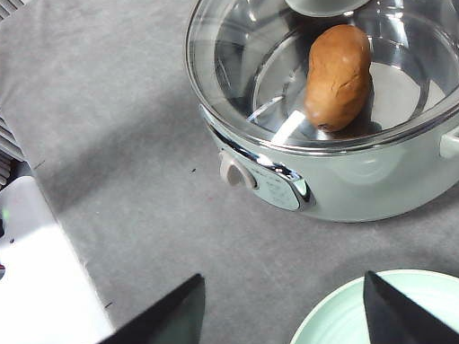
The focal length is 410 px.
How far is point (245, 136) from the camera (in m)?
0.281
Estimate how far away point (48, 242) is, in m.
0.449
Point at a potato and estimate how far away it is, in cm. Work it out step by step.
Position in the image: (339, 56)
Edges: (333, 131), (344, 25)
Size in pixels = √((344 - 333)² + (131 - 25)²) = 107 px
True size ≈ 8.9 cm
Depth = focal length × true size / size in pixels = 410 × 8.9 / 107 = 34.1 cm
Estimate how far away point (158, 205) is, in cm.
43.4
